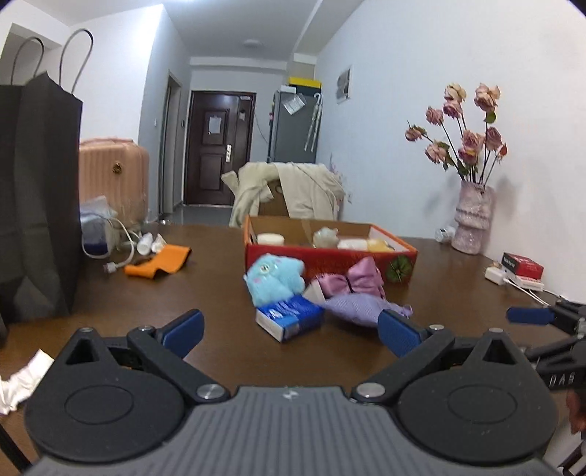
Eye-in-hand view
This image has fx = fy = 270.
how far between the blue carton at (289, 317) and the tabletop at (110, 293)
(Unit: feet) -> approximately 0.9 feet
Depth to the tabletop at (110, 293), please. (Unit: feet) -> approximately 1.2 feet
please estimate depth for the blue carton at (289, 317)
(Unit: feet) -> approximately 1.1 feet
Which has the larger distance to the camera, the lilac cloth at (361, 308) or the surface at (421, 189)? -> the surface at (421, 189)
How much further away from here is the red box at (330, 258) than the blue plush toy at (275, 278)? (Unit: feet) -> approximately 0.2 feet
From this vantage point, how far off is the surface at (367, 24)? (Unit: feet) -> approximately 5.4 feet
Does the pink bow at (352, 280) lie farther from the camera than the surface at (272, 90)? -> no
Which is further off, the surface at (181, 69) or the surface at (209, 69)? -> the surface at (209, 69)
